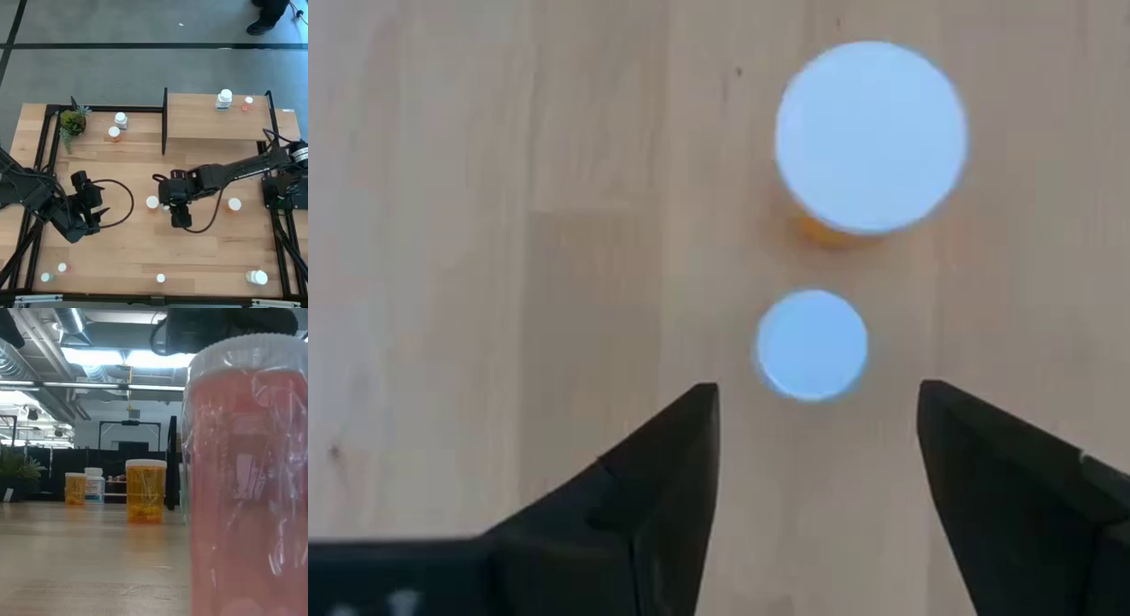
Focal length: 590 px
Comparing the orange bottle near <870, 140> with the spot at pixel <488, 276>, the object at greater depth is the spot at pixel <488, 276>.
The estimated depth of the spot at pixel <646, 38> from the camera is 20.7 centimetres.
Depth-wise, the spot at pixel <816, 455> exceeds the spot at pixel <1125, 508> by 14.1 centimetres.
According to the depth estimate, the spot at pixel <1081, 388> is 18.7 centimetres from the camera.
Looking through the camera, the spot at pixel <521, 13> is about 21.2 centimetres away.
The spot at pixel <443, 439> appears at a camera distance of 21.3 centimetres.
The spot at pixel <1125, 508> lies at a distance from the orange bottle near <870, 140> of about 9.6 centimetres.
